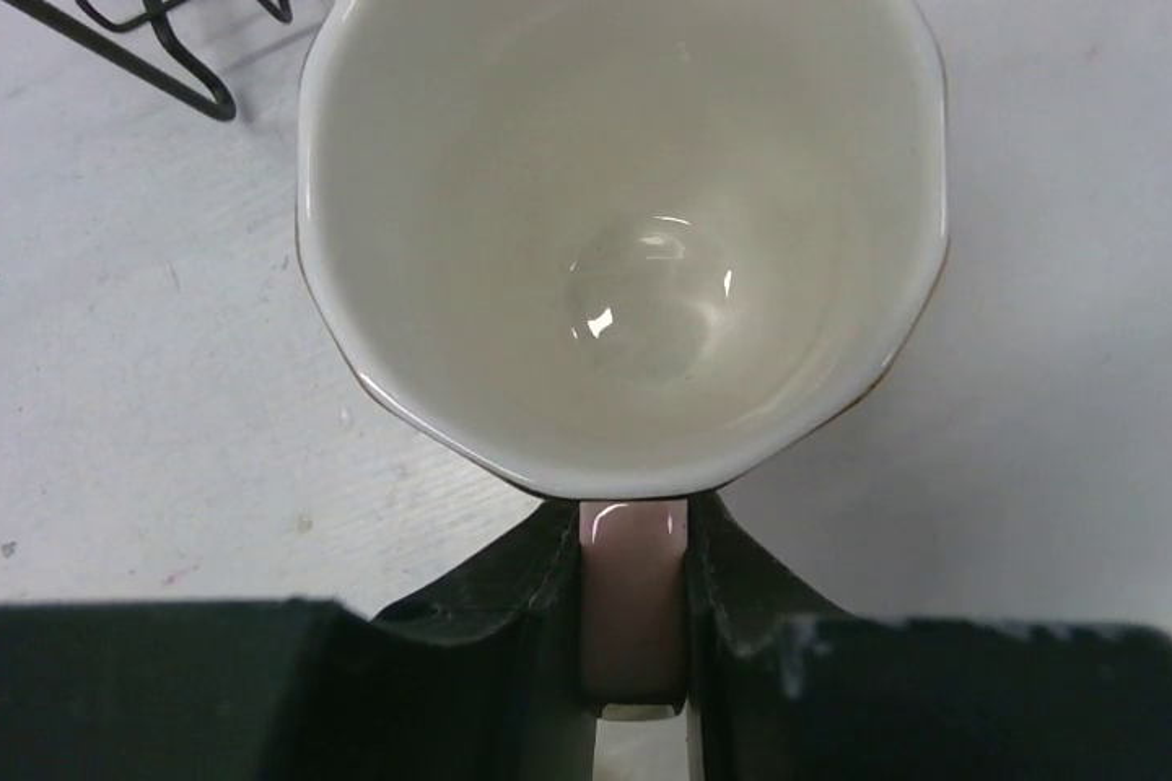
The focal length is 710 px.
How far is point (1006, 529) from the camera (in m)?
0.18
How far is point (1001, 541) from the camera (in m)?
0.18
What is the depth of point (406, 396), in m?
0.09
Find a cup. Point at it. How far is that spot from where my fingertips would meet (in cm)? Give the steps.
Where the fingertips would meet: pixel (644, 479), depth: about 14.9 cm
Cup: pixel (622, 183), depth: about 12.8 cm
Forward = object depth - fingertip depth = 12.8 - 14.9 = -2.1 cm
Right of the fingertips: about -0.3 cm
Down from the fingertips: about -5.6 cm
Distance = sqrt(forward^2 + right^2 + down^2) = sqrt((-2.1)^2 + (-0.3)^2 + (-5.6)^2) = 6.0 cm
